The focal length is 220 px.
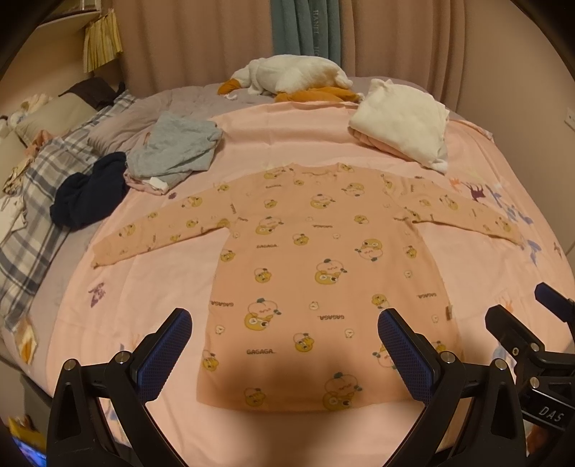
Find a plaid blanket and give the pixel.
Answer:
(32, 201)

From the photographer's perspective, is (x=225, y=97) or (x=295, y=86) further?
(x=225, y=97)

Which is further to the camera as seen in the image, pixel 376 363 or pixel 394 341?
pixel 376 363

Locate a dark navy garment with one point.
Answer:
(90,190)

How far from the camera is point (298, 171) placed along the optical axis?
0.48m

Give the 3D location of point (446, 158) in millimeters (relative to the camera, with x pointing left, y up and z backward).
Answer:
(-427, 235, -444)

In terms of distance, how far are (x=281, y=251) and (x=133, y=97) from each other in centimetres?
127.8

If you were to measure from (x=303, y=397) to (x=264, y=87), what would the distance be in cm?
103.0

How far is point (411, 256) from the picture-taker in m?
0.32

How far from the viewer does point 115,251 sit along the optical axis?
0.37 m

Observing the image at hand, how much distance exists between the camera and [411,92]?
0.44m

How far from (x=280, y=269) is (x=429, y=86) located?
5.165ft

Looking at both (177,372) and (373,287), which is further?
(373,287)

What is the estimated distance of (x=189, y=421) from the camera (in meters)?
0.19

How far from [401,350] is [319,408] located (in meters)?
0.18

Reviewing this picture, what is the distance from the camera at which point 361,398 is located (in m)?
0.20

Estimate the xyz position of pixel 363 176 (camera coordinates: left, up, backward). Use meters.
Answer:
(-0.172, 0.157, -0.458)

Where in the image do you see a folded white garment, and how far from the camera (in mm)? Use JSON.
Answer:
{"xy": [403, 122], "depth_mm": 451}

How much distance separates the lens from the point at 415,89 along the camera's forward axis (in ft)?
1.44

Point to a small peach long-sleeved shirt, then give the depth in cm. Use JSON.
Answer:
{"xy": [323, 265], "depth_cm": 32.1}

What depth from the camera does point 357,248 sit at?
337 millimetres
